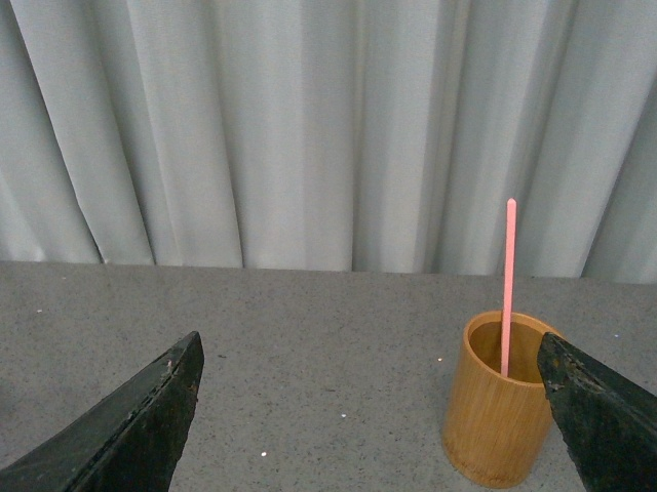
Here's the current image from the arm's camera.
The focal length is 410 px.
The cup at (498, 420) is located 25.7 centimetres from the end effector's fingertips.
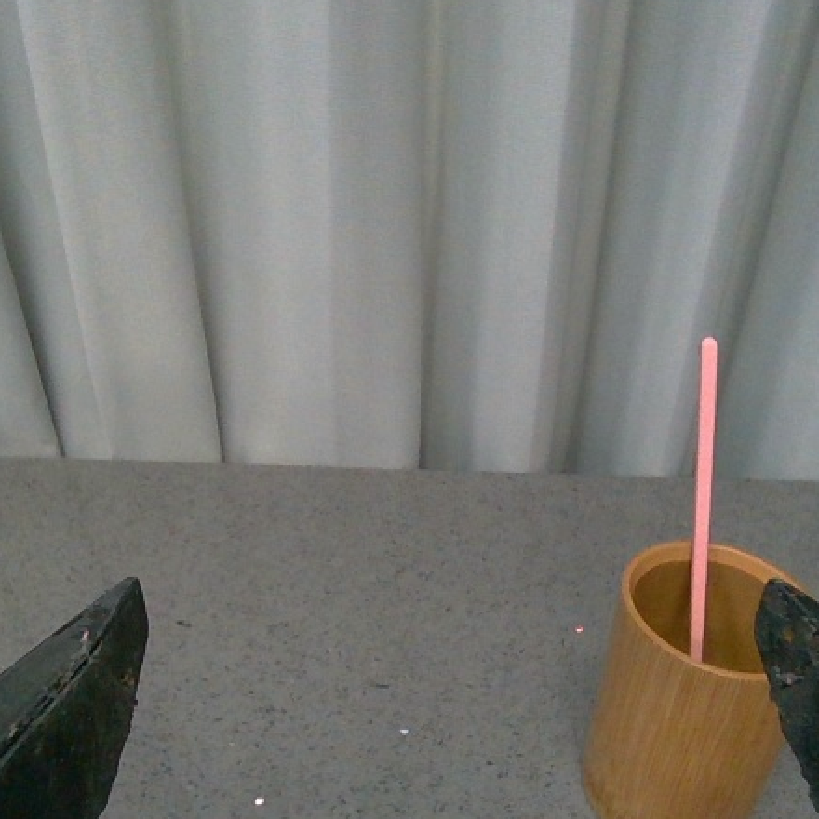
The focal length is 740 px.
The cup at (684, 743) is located 25.9 centimetres from the end effector's fingertips.
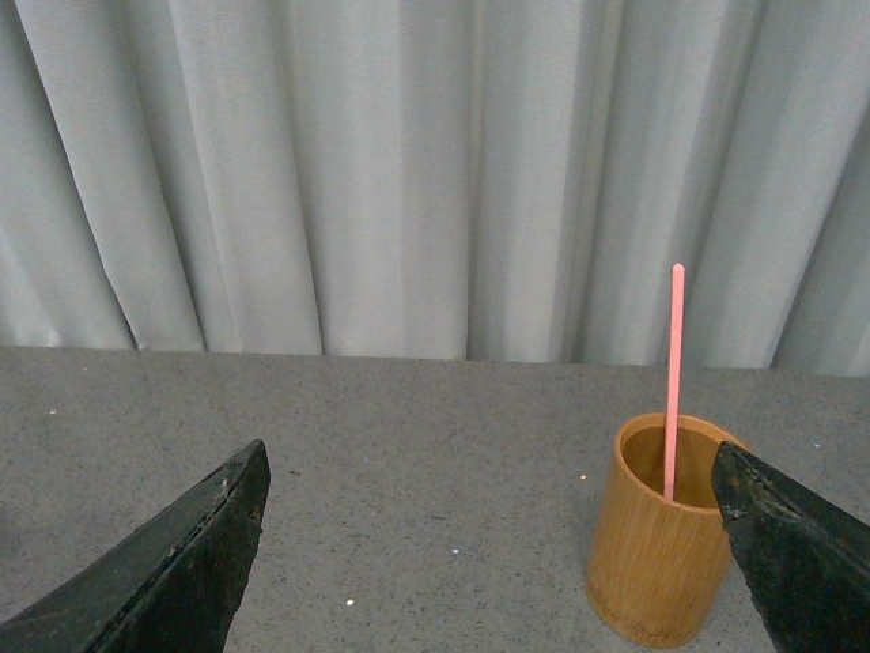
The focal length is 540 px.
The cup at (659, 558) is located 25.8 centimetres from the end effector's fingertips.
